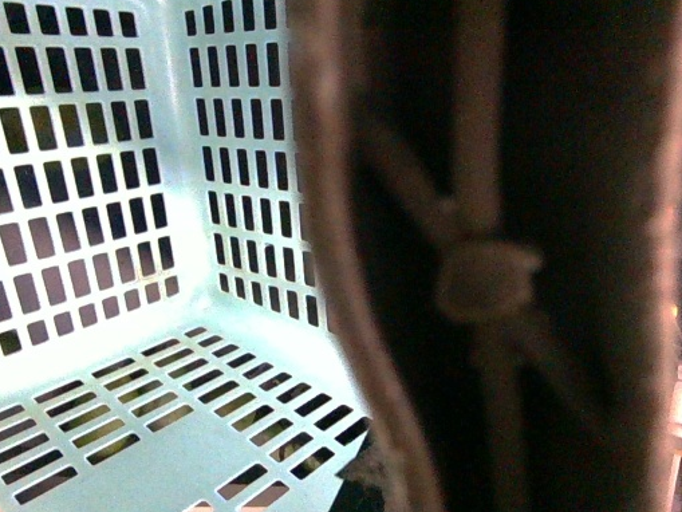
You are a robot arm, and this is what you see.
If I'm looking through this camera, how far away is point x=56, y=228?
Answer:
281mm
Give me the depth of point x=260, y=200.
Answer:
299mm
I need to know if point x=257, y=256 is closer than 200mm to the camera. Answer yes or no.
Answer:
no
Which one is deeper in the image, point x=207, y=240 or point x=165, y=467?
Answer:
point x=207, y=240
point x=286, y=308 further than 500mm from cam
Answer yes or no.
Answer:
no
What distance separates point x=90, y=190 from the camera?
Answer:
290mm
